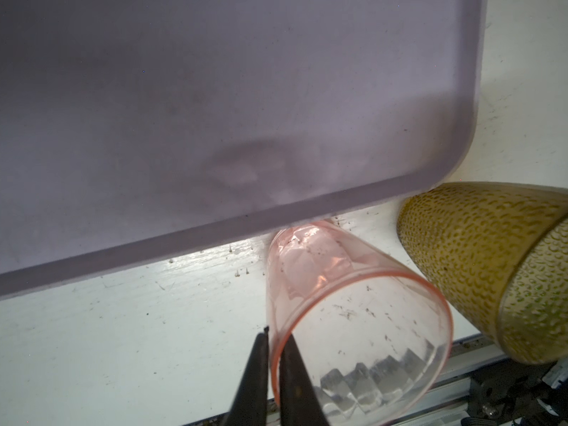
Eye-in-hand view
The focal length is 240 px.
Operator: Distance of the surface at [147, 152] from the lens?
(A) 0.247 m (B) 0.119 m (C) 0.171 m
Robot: B
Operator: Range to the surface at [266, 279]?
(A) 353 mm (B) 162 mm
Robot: B
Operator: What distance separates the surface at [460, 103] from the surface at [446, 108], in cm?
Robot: 0.7 cm
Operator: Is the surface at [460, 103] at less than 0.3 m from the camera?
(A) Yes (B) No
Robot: A
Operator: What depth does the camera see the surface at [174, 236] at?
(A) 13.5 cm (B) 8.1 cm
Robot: A
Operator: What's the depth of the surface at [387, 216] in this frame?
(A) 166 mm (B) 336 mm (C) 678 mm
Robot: A
